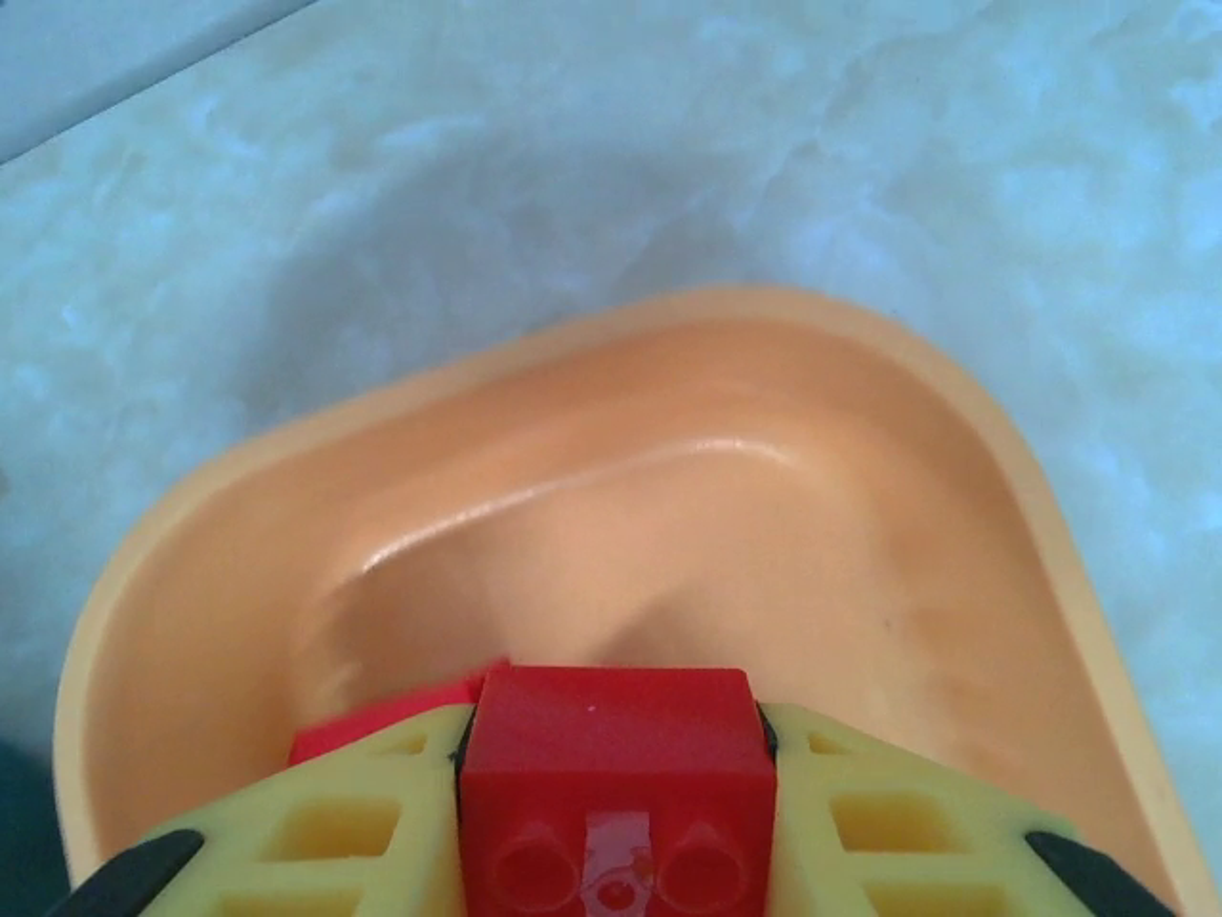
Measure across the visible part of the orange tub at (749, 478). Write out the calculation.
Physical span ≈ 15.7 cm
Opposite edges: (103, 574), (1097, 605)
Span in the image = √((1097 − 103)² + (605 − 574)²) = 994 px
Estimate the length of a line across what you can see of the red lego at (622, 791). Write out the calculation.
Physical span ≈ 2.9 cm
Opposite edges: (461, 791), (774, 791)
Span in the image = 774 − 461 = 313 px
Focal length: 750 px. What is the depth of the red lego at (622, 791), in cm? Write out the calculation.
Distance from the camera = focal length × physical span ÷ span in the image = 750 × 2.9 ÷ 313 = 6.9 cm
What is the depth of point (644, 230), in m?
0.190
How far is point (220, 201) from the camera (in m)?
0.202
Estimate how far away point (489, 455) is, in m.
0.156
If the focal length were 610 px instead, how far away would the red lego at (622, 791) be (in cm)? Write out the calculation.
Distance from the camera = focal length × physical span ÷ span in the image = 610 × 2.9 ÷ 313 = 5.7 cm
